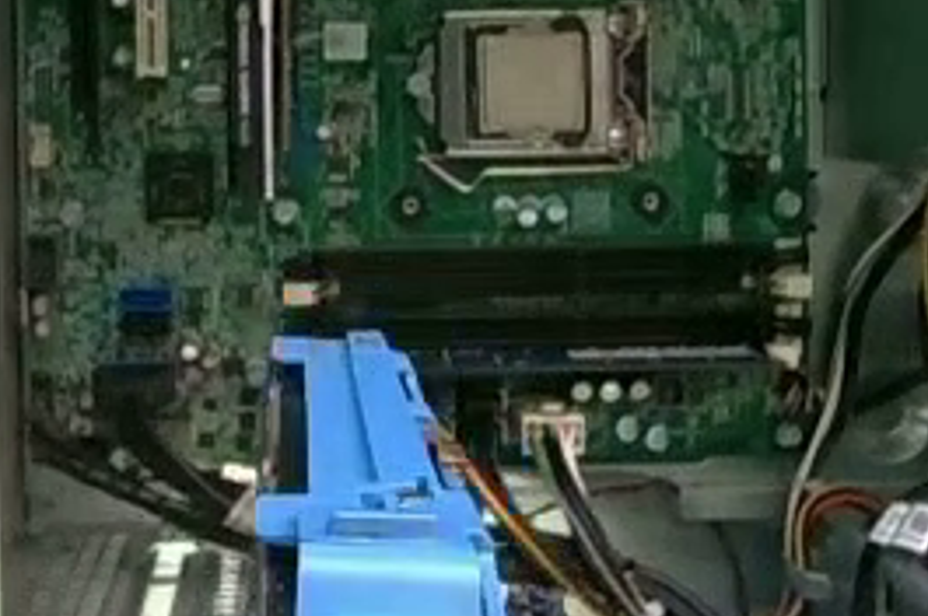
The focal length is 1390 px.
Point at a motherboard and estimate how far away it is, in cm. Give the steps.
Pixel: (411, 43)
Edges: (24, 73), (804, 67)
Apparent size = sqrt((804 - 24)**2 + (73 - 67)**2) = 780 px
Real size ~ 24.3 cm
Depth = focal length * real size / apparent size = 1390 * 24.3 / 780 = 43.3 cm
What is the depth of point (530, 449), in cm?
41.0
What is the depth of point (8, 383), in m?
0.40
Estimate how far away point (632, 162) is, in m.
0.43
